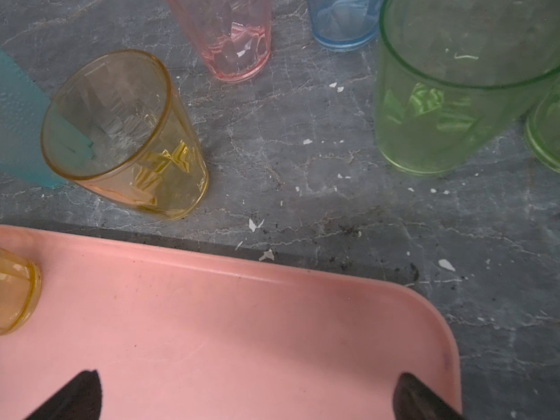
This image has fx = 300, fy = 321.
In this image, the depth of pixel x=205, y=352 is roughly 19.1 cm.
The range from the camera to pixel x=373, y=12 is 24.0 cm.
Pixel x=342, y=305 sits 19.1 cm from the camera.
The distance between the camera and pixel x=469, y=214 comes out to 20.5 cm.
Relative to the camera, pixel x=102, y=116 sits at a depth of 19.5 cm.
